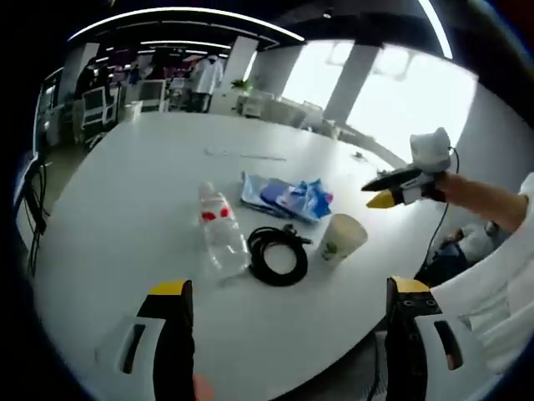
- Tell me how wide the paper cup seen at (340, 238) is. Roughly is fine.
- It measures about 88 millimeters.
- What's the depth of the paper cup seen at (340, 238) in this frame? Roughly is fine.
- Looks like 270 millimeters.
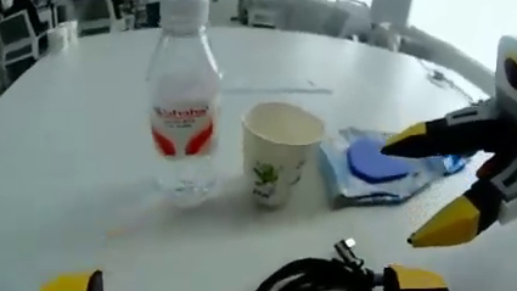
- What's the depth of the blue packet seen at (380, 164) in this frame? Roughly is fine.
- Looks like 295 millimeters.
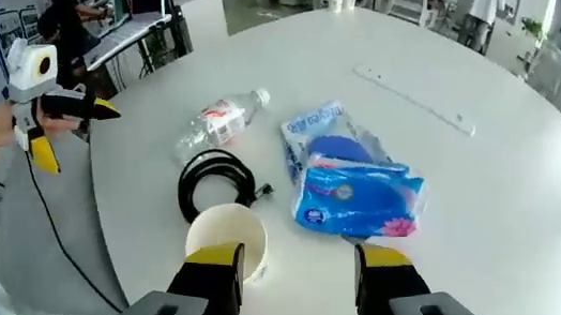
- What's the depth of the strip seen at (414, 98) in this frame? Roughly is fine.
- Looks like 411 millimeters.
